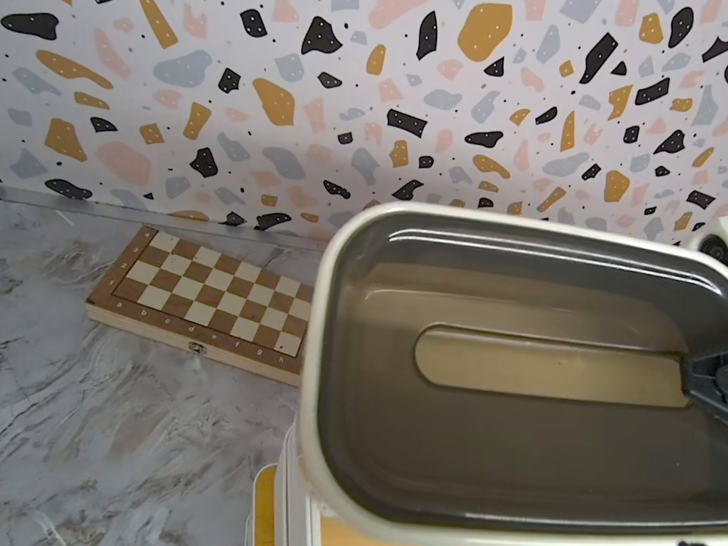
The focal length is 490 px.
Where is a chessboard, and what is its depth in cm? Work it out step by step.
Location: (177, 292)
Opposite edges: (189, 351), (221, 254)
Size in the image = √((221 - 189)² + (351 - 254)²) = 102 px
True size ≈ 12.2 cm
Depth = focal length · true size / size in the image = 490 · 12.2 / 102 = 58.6 cm
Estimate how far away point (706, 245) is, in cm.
28.0
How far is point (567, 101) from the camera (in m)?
0.634
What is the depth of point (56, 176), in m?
0.615
